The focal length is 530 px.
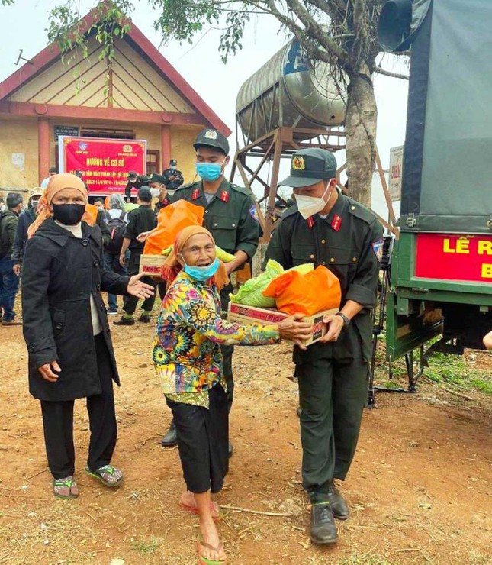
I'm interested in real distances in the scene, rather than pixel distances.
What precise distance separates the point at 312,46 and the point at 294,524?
5.77m

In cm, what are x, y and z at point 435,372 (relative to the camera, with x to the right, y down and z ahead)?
(211, 100, 588)

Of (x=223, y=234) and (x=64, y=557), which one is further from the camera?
(x=223, y=234)

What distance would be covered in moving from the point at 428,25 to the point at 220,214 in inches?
79.2

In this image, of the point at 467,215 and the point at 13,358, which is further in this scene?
the point at 13,358

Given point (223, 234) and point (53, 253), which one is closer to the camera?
point (53, 253)

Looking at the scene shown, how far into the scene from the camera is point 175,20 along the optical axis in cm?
721

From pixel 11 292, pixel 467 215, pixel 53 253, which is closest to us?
pixel 53 253

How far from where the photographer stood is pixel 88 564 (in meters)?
2.62

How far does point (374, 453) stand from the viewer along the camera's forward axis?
3.87m

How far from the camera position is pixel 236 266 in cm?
367

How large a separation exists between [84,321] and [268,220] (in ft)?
24.0

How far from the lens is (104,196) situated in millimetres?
13195

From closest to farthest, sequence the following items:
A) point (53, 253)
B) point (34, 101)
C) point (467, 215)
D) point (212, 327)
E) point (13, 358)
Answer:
point (212, 327)
point (53, 253)
point (467, 215)
point (13, 358)
point (34, 101)

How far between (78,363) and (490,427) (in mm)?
3445

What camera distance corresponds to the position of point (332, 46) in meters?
6.39

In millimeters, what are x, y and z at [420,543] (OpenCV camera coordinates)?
(922, 1375, 2801)

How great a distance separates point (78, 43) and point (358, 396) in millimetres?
6681

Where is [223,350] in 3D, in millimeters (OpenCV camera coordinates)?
(-147, 447, 3516)

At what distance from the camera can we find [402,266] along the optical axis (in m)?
3.85

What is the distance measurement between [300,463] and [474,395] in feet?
8.11

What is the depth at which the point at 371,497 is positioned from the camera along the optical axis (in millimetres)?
3244

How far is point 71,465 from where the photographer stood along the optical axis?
10.7ft
